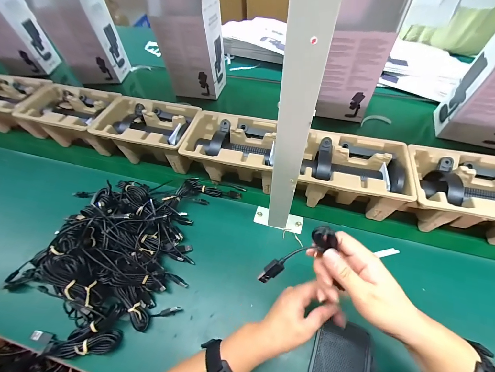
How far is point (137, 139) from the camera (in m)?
0.51
